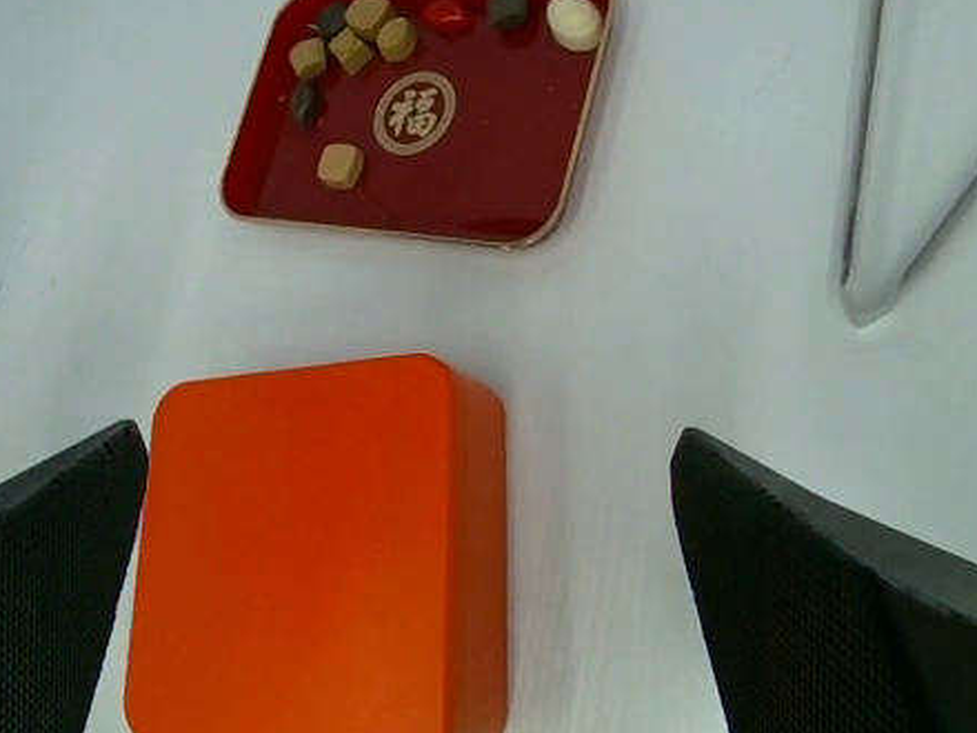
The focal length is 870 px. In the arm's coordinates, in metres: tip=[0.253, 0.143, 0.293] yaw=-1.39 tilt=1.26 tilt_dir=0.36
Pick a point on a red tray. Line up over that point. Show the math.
Red tray: at (494, 178)
Spot straight below the gripper: (714, 573)
Error right in the image: about -0.096 m
Error up in the image: about 0.216 m
Image right, in the arm's axes = (cos(yaw), sin(yaw)) = (cos(-1.39), sin(-1.39)) = (0.180, -0.984)
Image up, in the arm's axes = (-sin(yaw), cos(yaw)) = (0.984, 0.180)
Move = error right * image right + error up * image up = -0.096 * (0.180, -0.984) + 0.216 * (0.984, 0.180) = (0.195, 0.133) m
New position = tip + move = (0.253, 0.143) + (0.195, 0.133) = (0.448, 0.276) m
Distance to move = sqrt(0.195^2 + 0.133^2) = 0.236 m
Lined up before moving (within 0.02 m)? 0.236 >= 0.02, so no
